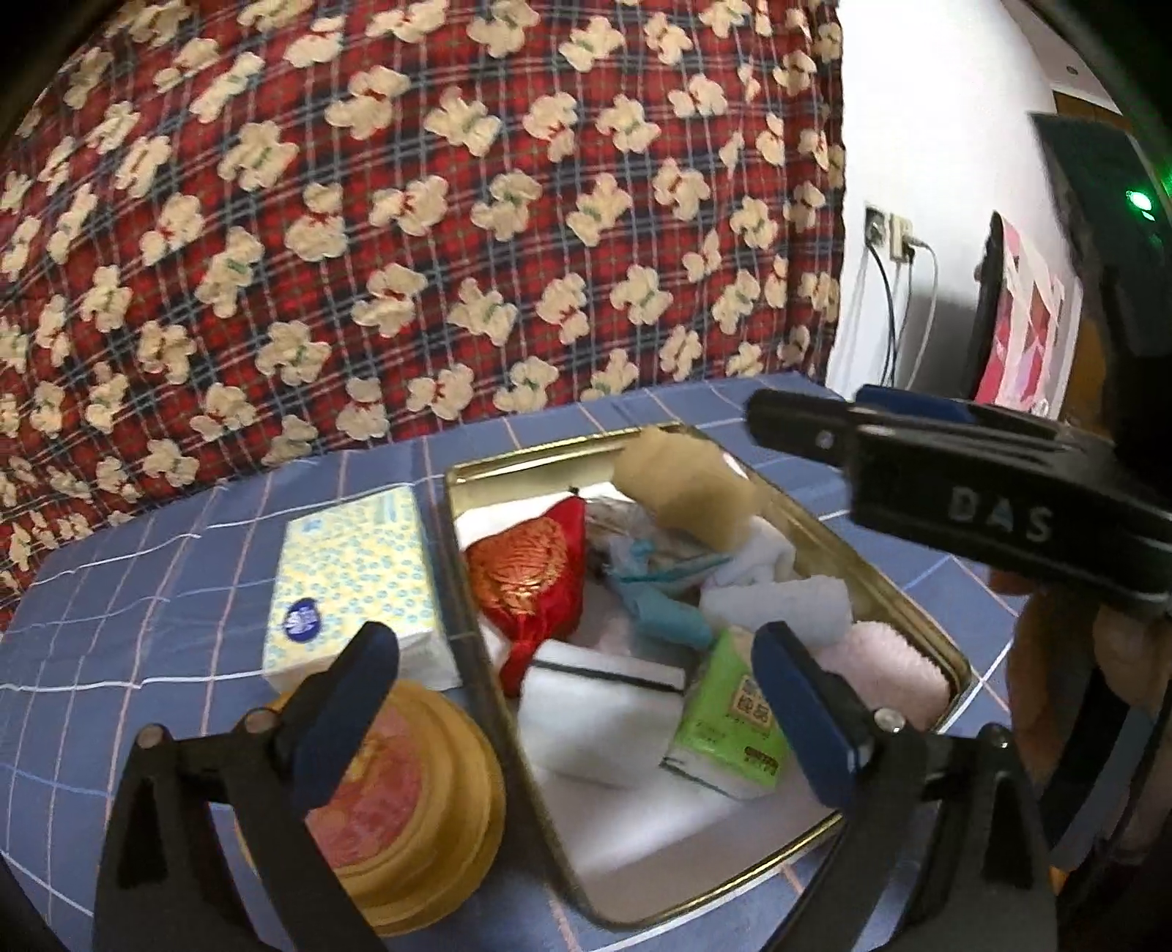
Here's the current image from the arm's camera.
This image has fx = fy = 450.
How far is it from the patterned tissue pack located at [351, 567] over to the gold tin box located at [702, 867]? Approx. 21.9cm
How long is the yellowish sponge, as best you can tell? Approx. 8.0cm
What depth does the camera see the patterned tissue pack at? Approx. 21.4cm
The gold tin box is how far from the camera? Approx. 12.9cm
